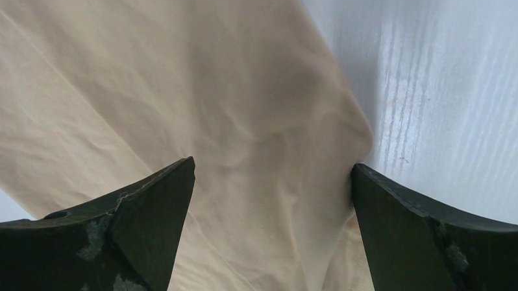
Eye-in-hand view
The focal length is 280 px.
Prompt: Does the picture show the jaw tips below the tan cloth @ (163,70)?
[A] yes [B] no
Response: [A] yes

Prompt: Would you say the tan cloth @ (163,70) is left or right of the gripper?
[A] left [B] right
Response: [A] left

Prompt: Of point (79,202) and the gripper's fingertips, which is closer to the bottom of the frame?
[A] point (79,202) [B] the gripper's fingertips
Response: [A] point (79,202)

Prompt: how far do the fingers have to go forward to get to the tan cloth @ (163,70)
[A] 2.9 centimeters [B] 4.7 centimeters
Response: [B] 4.7 centimeters

